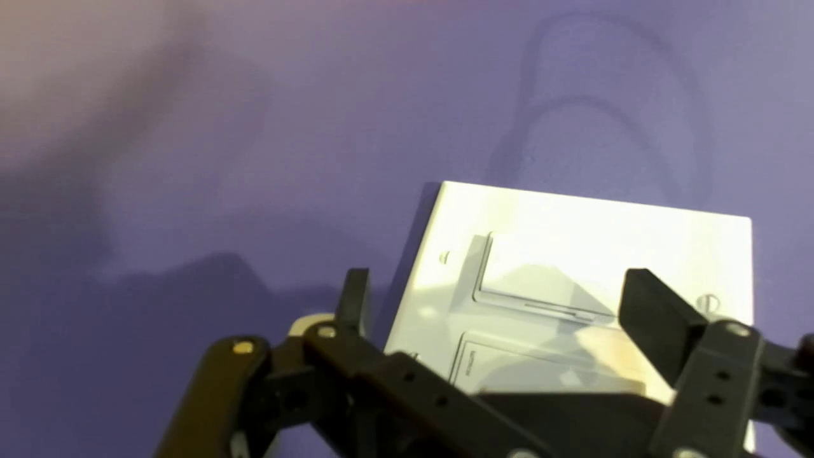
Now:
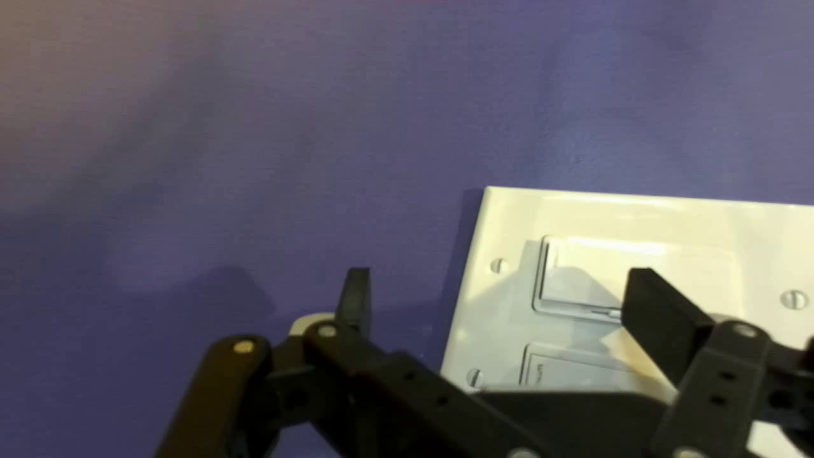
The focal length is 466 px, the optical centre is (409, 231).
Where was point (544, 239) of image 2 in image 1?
[490, 234]
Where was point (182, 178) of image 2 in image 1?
[156, 157]
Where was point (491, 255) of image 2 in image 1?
[441, 247]
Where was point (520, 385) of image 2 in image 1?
[453, 370]
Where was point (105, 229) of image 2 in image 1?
[80, 203]
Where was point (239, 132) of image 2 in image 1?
[215, 115]
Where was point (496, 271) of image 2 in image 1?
[443, 262]
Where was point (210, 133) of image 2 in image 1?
[186, 114]
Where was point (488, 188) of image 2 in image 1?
[445, 183]
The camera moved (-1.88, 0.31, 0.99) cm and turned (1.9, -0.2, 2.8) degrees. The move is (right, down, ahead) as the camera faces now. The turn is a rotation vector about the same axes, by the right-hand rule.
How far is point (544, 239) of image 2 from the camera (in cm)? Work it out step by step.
In image 1: (490, 234)
Lens distortion: small
Without the rotation = (490, 234) rotated by (-1.9, 0.2, -2.8) degrees = (492, 245)
Disparity in x = 492 − 544 = -52 px
Pixels from centre = 492 − 409 = 83 px
Depth = (focal length × move right − pixels from centre × move ahead) ÷ disparity = (466 × (-1.88) − 83 × 0.99) ÷ (-52) = (-876.08 − 82.17) ÷ (-52) = -958.25 ÷ (-52) = 18.4 cm
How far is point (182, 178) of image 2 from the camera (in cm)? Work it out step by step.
In image 1: (156, 157)
Lens distortion: small
Without the rotation = (156, 157) rotated by (-1.9, 0.2, -2.8) degrees = (156, 185)
Disparity in x = 156 − 182 = -26 px
Pixels from centre = 156 − 409 = -253 px
Depth = (focal length × move right − pixels from centre × move ahead) ÷ disparity = (466 × (-1.88) − (-253) × 0.99) ÷ (-26) = (-876.08 − (-250.47)) ÷ (-26) = -625.61 ÷ (-26) = 24.1 cm
